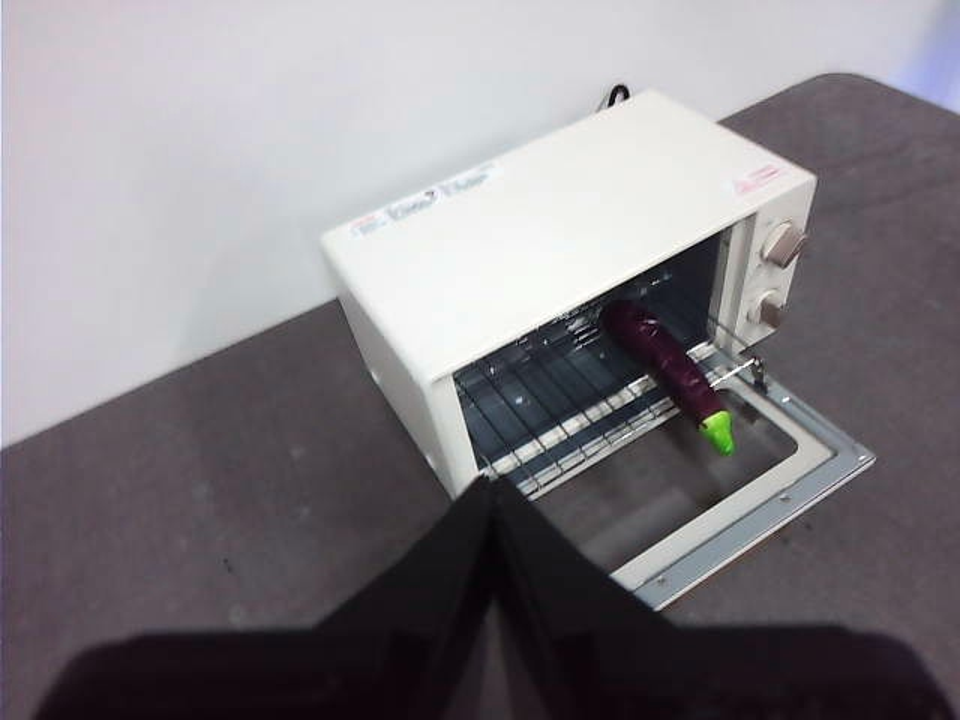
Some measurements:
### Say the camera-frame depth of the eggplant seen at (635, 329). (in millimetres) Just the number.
584

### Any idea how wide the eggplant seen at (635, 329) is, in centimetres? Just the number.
3.2

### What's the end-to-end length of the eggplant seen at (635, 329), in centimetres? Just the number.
15.3

